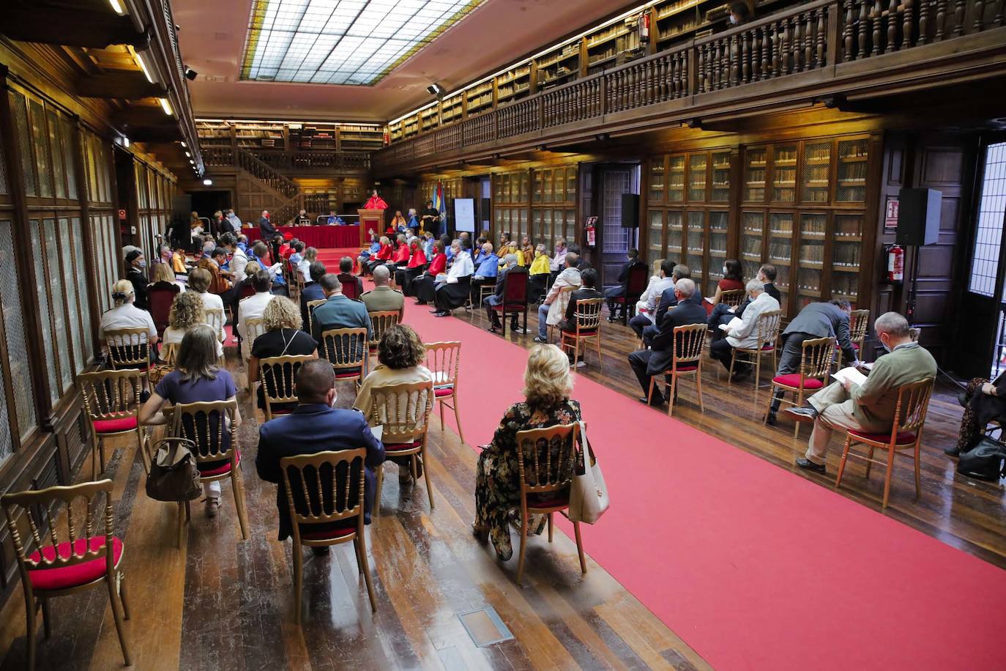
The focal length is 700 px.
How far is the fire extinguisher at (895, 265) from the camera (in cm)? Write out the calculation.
Endpoints: (896, 244), (896, 281)
Physical size ≈ 36.5 cm
Apparent size = 281 − 244 = 37 px
Depth = focal length × physical size / apparent size = 700 × 36.5 / 37 = 690.5 cm
